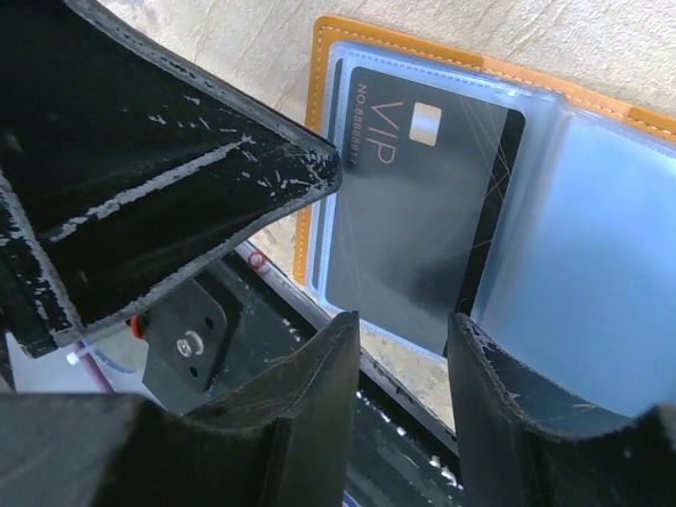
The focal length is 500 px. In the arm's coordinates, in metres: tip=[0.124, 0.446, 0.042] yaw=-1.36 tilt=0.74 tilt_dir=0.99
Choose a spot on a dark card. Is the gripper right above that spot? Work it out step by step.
Dark card: pixel (429, 142)
Spot straight below the gripper: (435, 302)
Error right in the image ≈ -0.002 m
Error up in the image ≈ 0.053 m
Image right, in the arm's axes = (cos(yaw), sin(yaw)) = (cos(-1.36), sin(-1.36)) = (0.209, -0.978)
Image up, in the arm's axes = (-sin(yaw), cos(yaw)) = (0.978, 0.209)
Move = error right * image right + error up * image up = -0.002 * (0.209, -0.978) + 0.053 * (0.978, 0.209) = (0.051, 0.013) m
Target = tip + move = (0.124, 0.446) + (0.051, 0.013) = (0.175, 0.459) m
Length of the move = sqrt(0.051^2 + 0.013^2) = 0.053 m
Lined up (within 0.02 m)? 0.053 >= 0.02, so no
